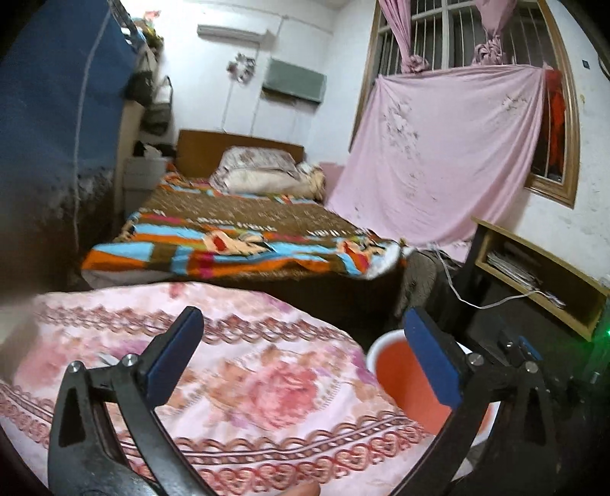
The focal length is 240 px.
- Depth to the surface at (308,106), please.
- 2.485 m
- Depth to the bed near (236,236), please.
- 0.956 m
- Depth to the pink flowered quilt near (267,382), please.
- 0.212 m
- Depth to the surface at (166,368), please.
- 0.066 m
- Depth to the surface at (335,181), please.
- 2.107 m
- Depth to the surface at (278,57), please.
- 2.104 m
